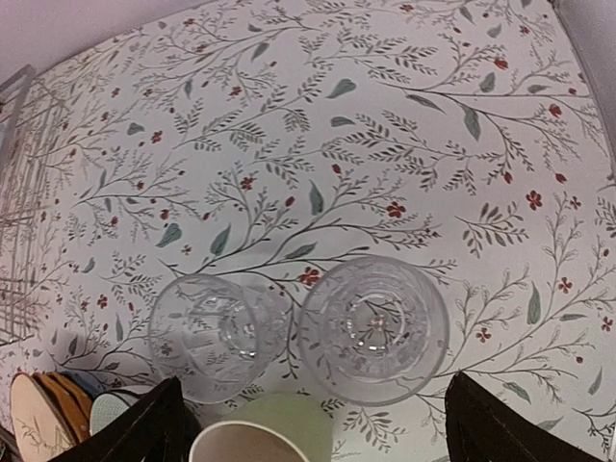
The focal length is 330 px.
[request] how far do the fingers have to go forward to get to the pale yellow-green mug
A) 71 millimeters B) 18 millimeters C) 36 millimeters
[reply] C
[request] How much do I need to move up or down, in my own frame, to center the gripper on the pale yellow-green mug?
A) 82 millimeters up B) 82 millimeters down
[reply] B
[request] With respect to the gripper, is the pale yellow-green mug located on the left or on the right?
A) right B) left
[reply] B
